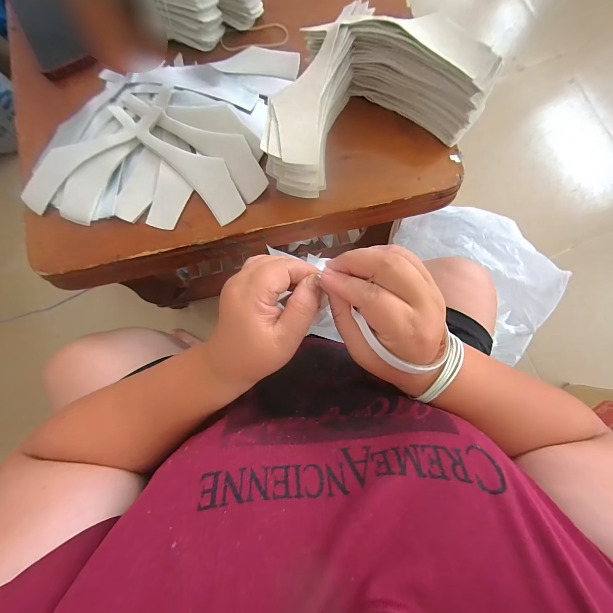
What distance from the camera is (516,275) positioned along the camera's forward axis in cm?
52.6

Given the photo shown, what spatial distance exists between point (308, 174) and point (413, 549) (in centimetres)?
34.3

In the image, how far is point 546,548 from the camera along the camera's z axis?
0.511ft

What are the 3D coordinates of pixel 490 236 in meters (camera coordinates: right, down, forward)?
(0.378, -0.143, 0.574)

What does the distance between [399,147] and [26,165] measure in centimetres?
54.5

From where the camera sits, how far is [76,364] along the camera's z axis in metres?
0.38

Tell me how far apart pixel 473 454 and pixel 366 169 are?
36.4 cm

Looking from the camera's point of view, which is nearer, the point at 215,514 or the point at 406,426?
the point at 215,514

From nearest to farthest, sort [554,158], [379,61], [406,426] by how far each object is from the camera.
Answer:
[406,426] → [379,61] → [554,158]

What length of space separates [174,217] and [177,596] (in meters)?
0.37

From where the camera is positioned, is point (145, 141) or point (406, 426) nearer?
point (406, 426)

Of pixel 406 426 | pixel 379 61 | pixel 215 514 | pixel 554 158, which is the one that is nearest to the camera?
pixel 215 514

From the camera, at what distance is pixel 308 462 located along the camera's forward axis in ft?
0.63

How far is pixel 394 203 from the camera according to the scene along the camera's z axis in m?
0.40

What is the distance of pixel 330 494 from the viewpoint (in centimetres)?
18.0

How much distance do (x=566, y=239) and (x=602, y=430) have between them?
88.1 cm

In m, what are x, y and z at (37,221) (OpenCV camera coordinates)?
(-0.362, -0.115, 0.372)

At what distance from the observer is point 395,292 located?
0.18 m

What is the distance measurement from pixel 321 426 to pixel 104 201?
1.313 feet

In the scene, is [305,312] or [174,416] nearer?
[305,312]

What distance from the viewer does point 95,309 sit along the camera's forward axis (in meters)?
0.79

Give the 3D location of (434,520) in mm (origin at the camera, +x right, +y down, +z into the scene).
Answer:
(75, 124, 166)

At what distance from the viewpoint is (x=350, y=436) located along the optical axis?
0.688ft
